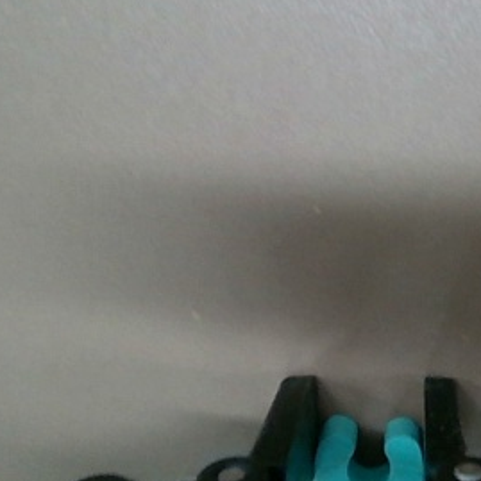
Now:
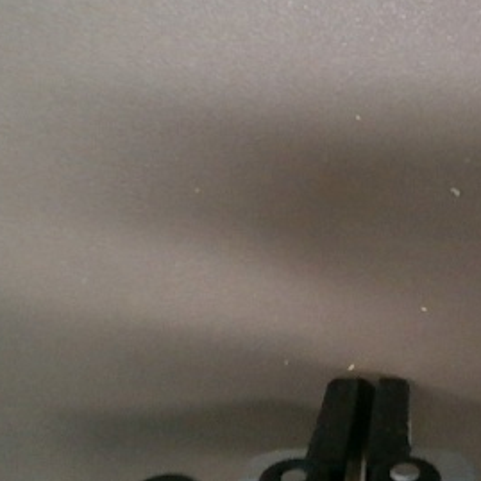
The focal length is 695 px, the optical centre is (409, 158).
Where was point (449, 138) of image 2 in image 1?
out of view
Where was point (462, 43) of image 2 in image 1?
out of view
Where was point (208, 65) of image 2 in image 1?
out of view
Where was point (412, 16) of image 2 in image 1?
out of view
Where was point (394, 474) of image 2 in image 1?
on the gripper
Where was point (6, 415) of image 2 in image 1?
out of view
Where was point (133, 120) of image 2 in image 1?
out of view
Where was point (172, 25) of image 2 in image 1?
out of view
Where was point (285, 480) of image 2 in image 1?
on the gripper
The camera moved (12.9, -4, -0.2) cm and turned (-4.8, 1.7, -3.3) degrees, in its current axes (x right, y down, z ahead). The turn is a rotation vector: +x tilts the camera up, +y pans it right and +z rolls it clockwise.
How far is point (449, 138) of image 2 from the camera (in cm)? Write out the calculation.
Match in image 1: out of view, so can't triangulate
Estimated depth ≈ 14.5 cm
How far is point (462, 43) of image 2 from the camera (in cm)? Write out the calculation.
Match in image 1: out of view, so can't triangulate
Estimated depth ≈ 14.2 cm
